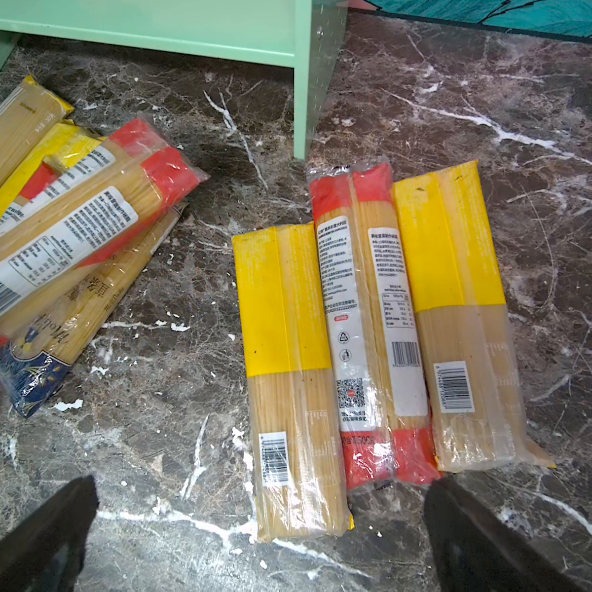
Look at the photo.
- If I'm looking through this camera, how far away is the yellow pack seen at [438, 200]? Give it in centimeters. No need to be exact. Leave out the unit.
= 33
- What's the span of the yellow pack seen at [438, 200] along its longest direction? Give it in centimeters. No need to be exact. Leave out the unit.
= 13
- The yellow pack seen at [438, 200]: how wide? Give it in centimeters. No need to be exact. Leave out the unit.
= 8
